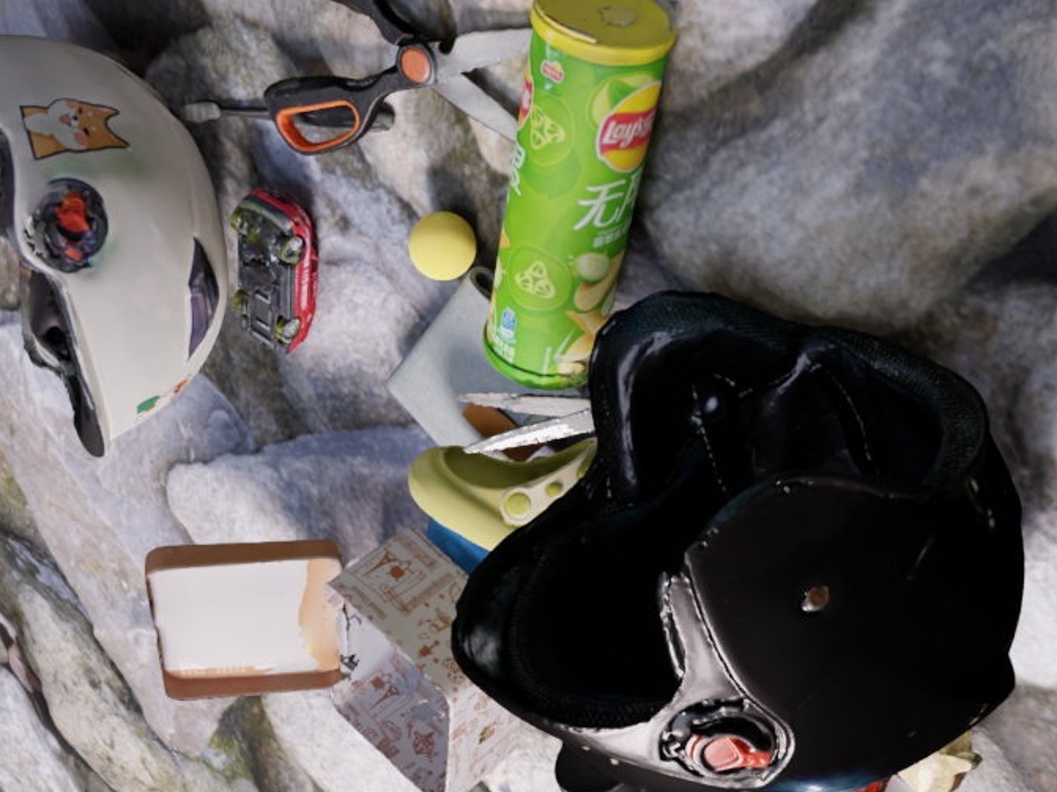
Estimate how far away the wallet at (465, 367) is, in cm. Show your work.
Edge pixels: (464, 275), (562, 415)
True size across the line of sight ≈ 10.8 cm
Apparent size = √((562 - 464)² + (415 - 275)²) = 171 px
Focal length ≈ 1450 px
Distance from the camera = focal length × true size / apparent size = 1450 × 10.8 / 171 = 91.6 cm
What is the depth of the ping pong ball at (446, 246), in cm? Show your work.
Edge pixels: (442, 210), (442, 282)
True size across the line of sight ≈ 4.2 cm
Apparent size = 282 - 210 = 72 px
Distance from the camera = focal length × true size / apparent size = 1450 × 4.2 / 72 = 84.6 cm
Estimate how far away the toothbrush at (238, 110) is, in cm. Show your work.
Edge pixels: (179, 112), (396, 119)
True size across the line of sight ≈ 13.6 cm
Apparent size = √((396 - 179)² + (119 - 112)²) = 217 px
Distance from the camera = focal length × true size / apparent size = 1450 × 13.6 / 217 = 90.9 cm
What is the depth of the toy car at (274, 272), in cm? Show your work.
Edge pixels: (272, 191), (278, 351)
True size across the line of sight ≈ 10.7 cm
Apparent size = √((278 - 272)² + (351 - 191)²) = 160 px
Distance from the camera = focal length × true size / apparent size = 1450 × 10.7 / 160 = 97.0 cm
